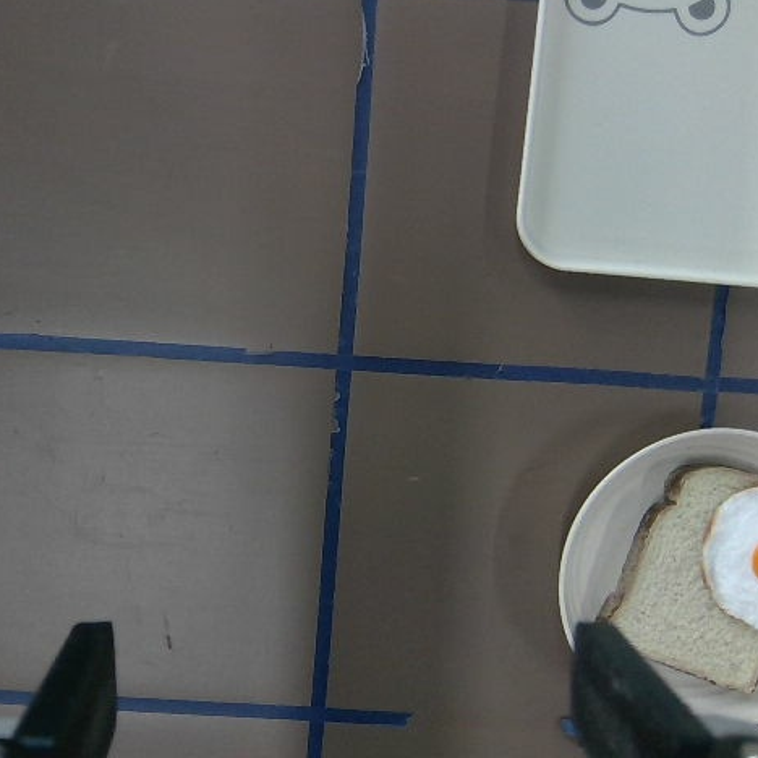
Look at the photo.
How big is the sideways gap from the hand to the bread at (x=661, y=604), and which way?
right: 230 mm
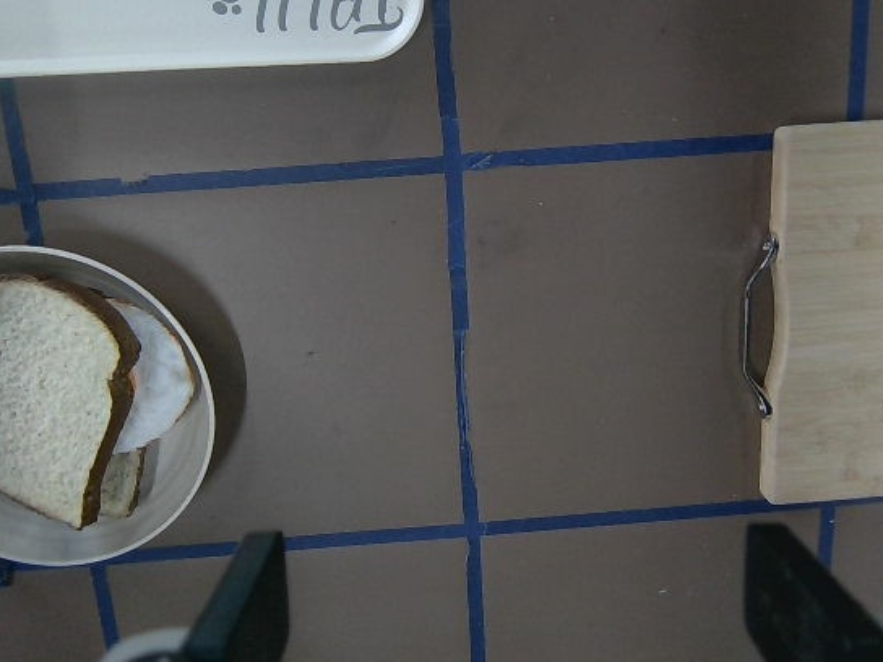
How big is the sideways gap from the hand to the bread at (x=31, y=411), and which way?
left: 246 mm
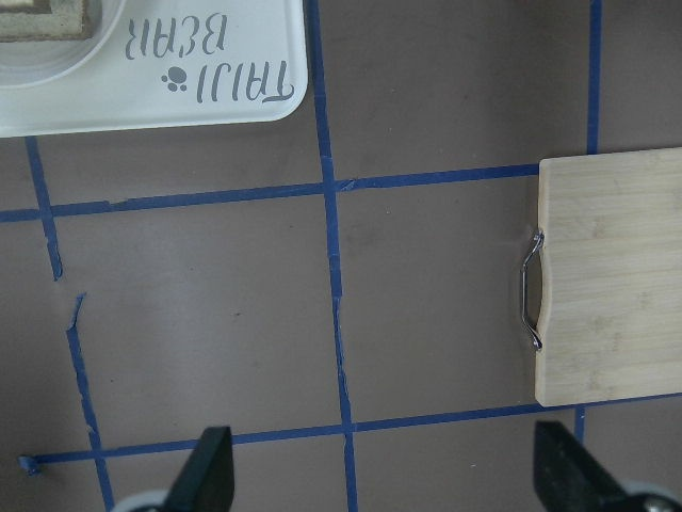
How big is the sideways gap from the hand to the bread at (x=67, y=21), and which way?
left: 215 mm
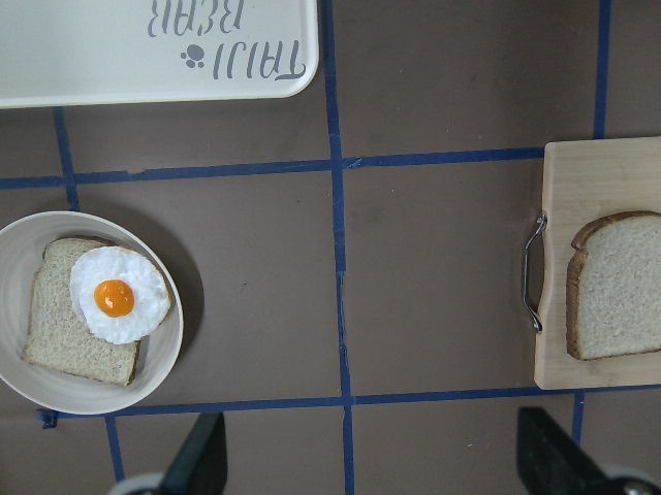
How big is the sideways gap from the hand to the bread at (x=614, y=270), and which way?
right: 242 mm
